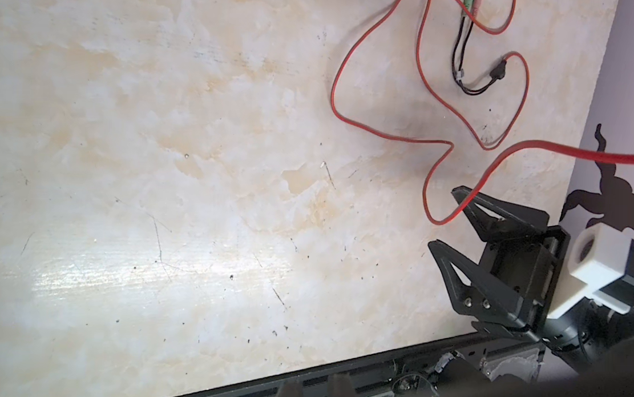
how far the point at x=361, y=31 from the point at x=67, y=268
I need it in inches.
Estimated: 13 inches.
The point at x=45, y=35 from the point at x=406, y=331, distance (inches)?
Just about 20 inches.
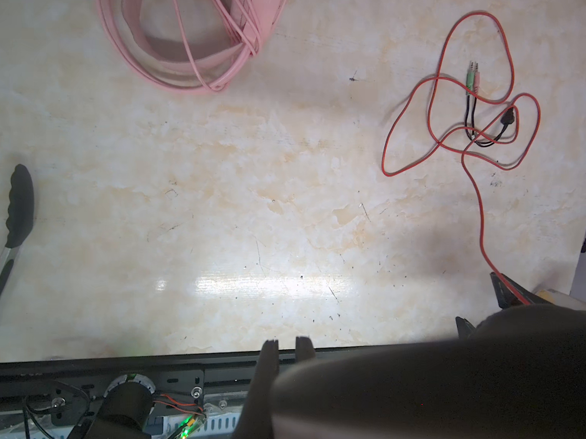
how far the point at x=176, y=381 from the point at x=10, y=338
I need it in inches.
Estimated: 9 inches.
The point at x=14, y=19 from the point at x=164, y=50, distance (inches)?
Just about 6 inches.
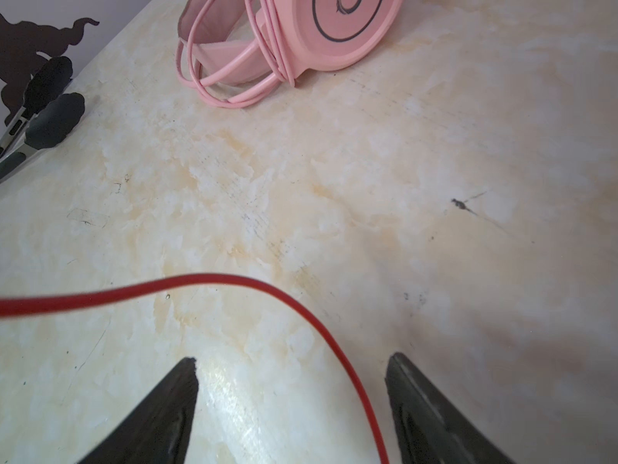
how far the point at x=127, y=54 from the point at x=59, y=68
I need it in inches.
Estimated: 5 inches.
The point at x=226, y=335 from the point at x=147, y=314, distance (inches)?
Just about 3 inches.
